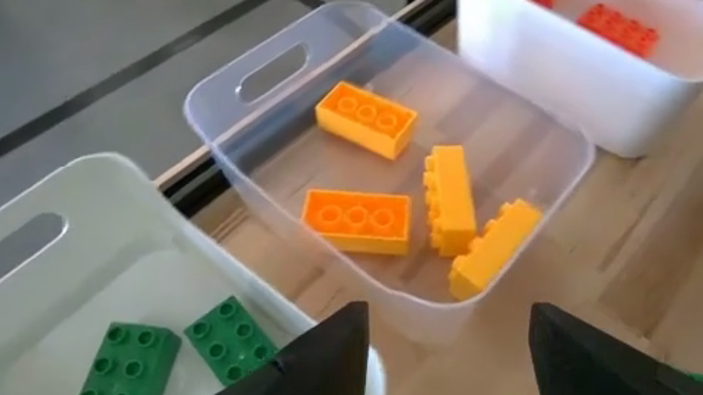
> If the orange block at 636,38 were nudged slightly to the left from the camera's view, would the orange block at 636,38 and the green block at 135,356 end up closer together or further apart?
closer together
> If the camera image were flipped horizontally, on which side of the green block at 135,356 would the orange block at 636,38 appear, left or right?
left
> A scan reads the image's pixels row by row starting from the top. Which does it reach first, the orange block at 636,38 or the green block at 135,356?
the orange block
> If you pan a magnifier downward starting at the photo's top edge, which of the orange block at 636,38 or the green block at 135,356 does it pass over first?
the orange block
